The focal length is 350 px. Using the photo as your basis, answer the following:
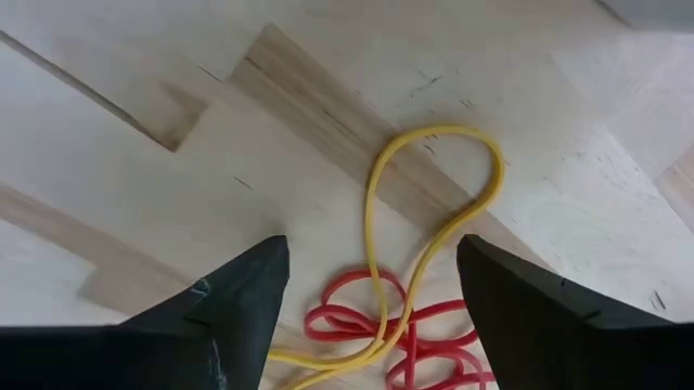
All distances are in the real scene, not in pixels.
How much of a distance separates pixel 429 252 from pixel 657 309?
0.11 meters

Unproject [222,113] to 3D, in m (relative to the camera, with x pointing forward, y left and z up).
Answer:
(0.097, 0.034, 0.022)

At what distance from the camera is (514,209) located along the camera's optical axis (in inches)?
4.65

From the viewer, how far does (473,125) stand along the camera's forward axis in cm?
10.6

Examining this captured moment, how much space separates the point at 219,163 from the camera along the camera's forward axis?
10.1 centimetres

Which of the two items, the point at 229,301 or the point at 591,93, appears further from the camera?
the point at 591,93

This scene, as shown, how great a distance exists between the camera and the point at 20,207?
0.10 m

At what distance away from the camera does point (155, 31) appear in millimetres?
87

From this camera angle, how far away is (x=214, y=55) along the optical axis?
91 mm

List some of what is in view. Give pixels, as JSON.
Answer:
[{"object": "yellow rubber band", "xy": [435, 205]}]

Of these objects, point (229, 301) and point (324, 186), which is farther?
point (324, 186)

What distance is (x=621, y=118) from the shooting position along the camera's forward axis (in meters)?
0.11

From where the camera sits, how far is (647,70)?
10.6 centimetres

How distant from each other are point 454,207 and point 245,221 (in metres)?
0.07

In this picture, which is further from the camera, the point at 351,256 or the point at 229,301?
the point at 351,256

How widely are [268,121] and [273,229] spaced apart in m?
0.03

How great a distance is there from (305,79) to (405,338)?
98 mm

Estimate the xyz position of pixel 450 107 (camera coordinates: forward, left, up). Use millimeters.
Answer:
(103, -30, 25)
